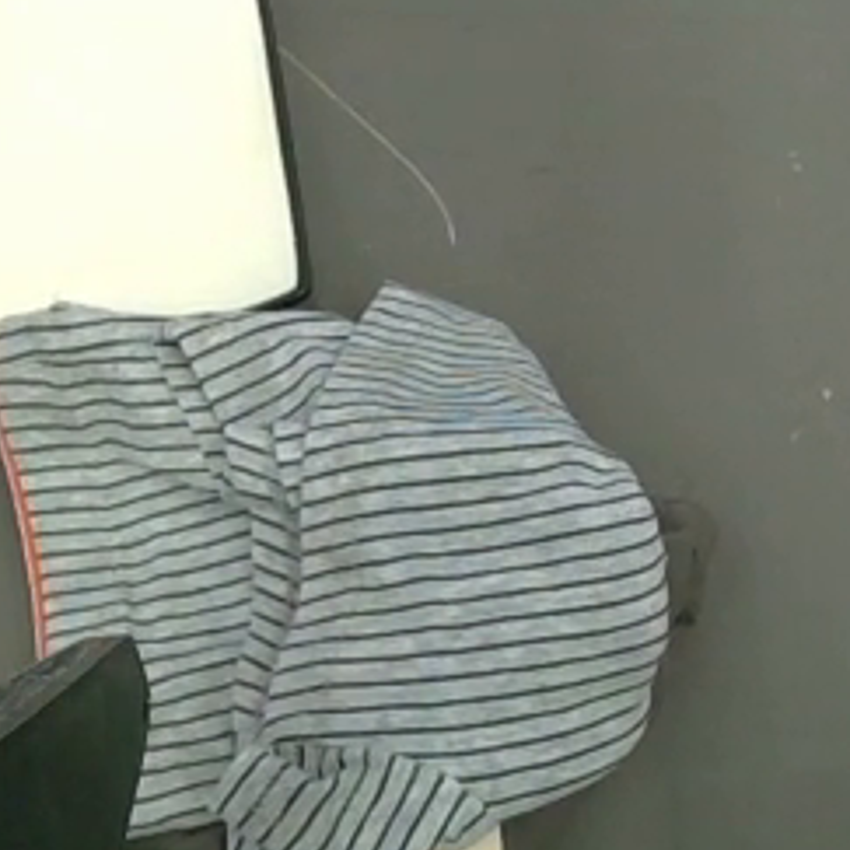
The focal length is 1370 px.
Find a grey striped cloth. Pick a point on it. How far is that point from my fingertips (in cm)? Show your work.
Where the fingertips would meet: at (530, 668), depth ≈ 14.9 cm
Grey striped cloth: at (383, 578), depth ≈ 33.4 cm
Ahead = object depth − fingertip depth = 33.4 − 14.9 = 18.5 cm
Right of the fingertips ≈ -3.5 cm
Down from the fingertips ≈ 0.2 cm
Straight-line distance = √(ahead² + right² + down²) = √(18.5² + (-3.5)² + 0.2²) = 18.8 cm
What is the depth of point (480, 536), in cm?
33.2
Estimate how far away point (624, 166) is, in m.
0.445
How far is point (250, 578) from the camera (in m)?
0.357
